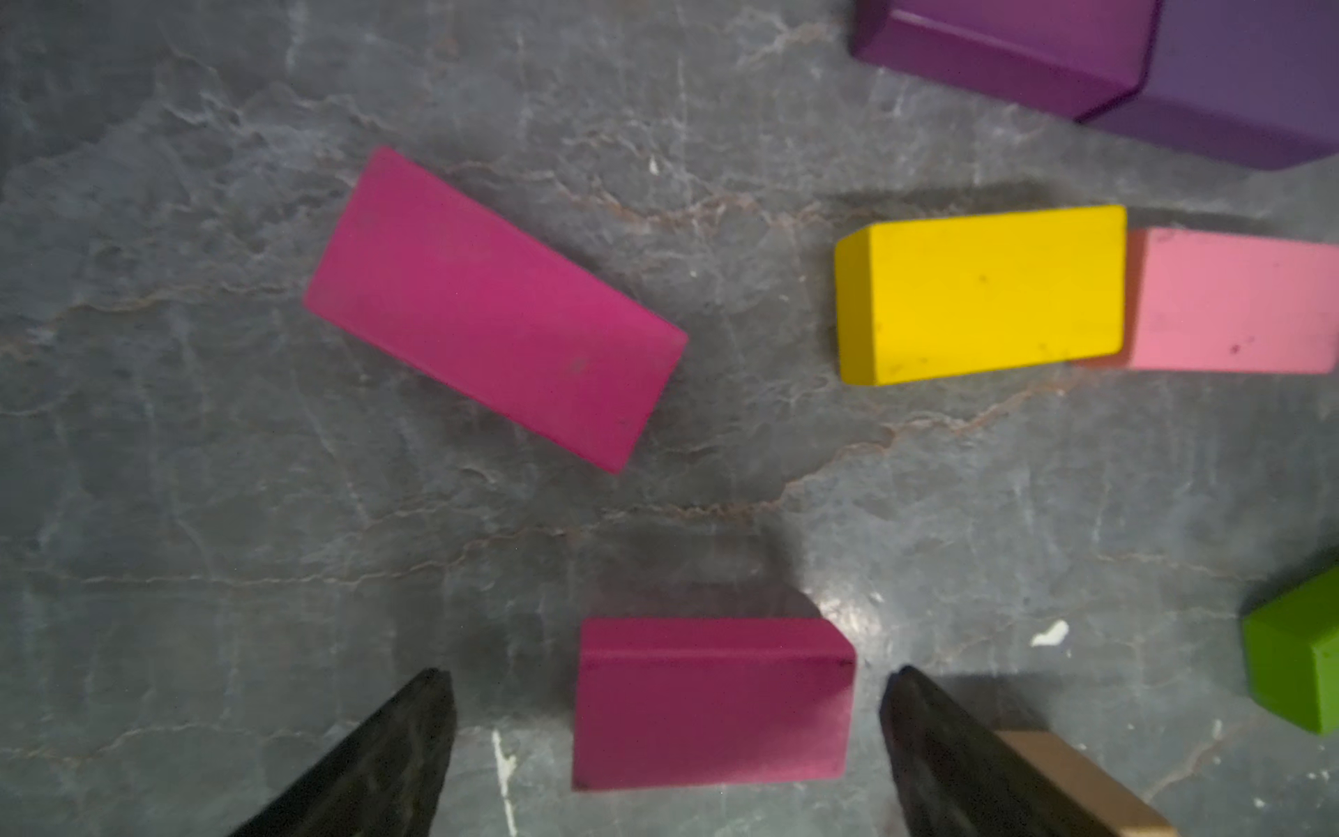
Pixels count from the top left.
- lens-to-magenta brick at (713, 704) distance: 9.7 cm.
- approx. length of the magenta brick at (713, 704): 5.9 cm.
